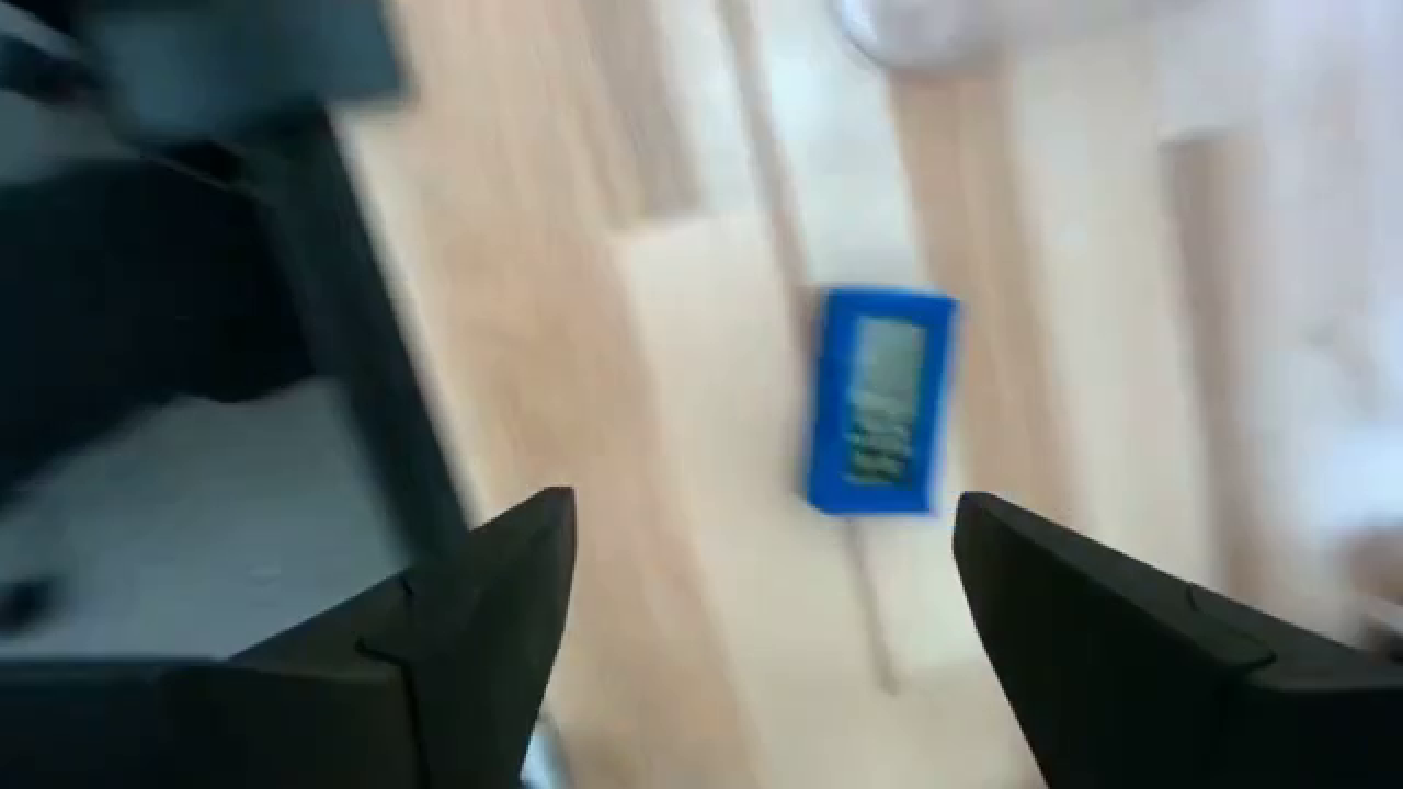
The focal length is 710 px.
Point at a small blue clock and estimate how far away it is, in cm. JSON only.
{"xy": [888, 327], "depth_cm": 19.2}
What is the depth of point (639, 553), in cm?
19.4
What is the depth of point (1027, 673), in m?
0.087
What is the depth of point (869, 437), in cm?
19.5
